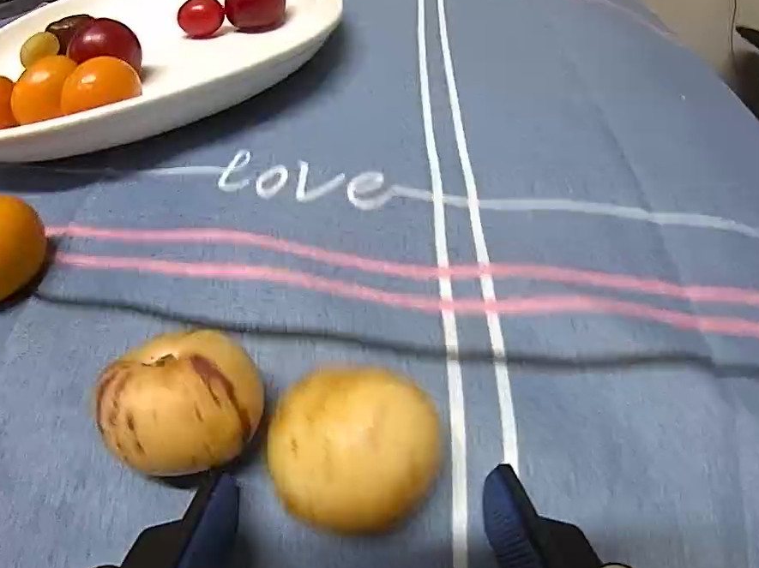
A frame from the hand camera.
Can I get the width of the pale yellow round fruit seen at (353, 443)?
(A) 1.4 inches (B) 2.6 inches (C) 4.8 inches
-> A
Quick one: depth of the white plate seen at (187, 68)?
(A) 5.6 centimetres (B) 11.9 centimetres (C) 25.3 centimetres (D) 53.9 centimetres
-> C
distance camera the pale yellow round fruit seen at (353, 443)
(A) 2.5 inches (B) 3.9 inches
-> B
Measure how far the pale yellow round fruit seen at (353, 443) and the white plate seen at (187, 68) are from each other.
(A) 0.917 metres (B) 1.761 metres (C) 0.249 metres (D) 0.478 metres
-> C
